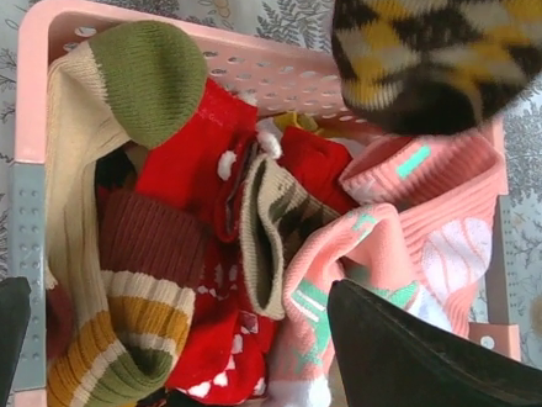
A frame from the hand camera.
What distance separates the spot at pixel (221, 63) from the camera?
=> Roughly 255 millimetres from the viewpoint.
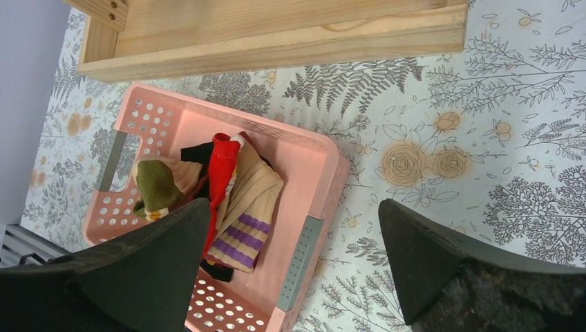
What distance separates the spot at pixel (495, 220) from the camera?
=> Roughly 253 millimetres from the viewpoint.
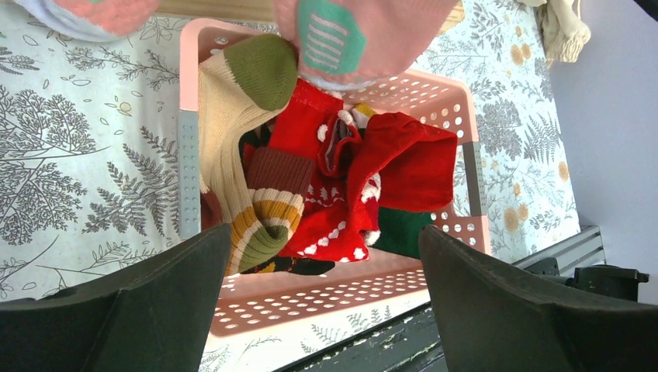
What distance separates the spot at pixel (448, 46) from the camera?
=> Roughly 492 millimetres from the viewpoint.
